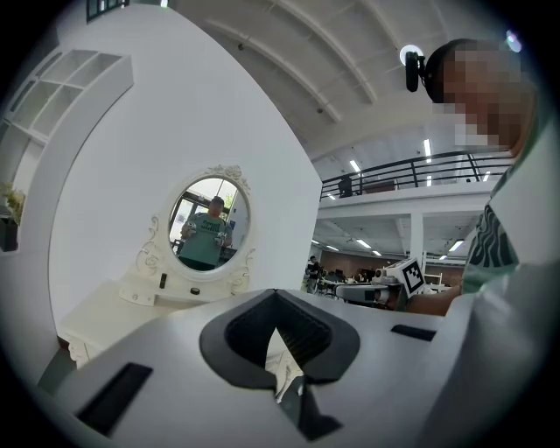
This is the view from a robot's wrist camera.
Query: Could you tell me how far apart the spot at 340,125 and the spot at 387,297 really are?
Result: My estimate is 5.50m.
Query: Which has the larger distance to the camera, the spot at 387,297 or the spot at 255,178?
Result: The spot at 255,178 is the more distant one.
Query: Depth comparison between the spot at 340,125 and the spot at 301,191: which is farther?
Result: That's the spot at 340,125.
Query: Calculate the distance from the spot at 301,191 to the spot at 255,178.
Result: Approximately 0.48m.
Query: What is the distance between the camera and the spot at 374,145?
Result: I'd estimate 3.37m.
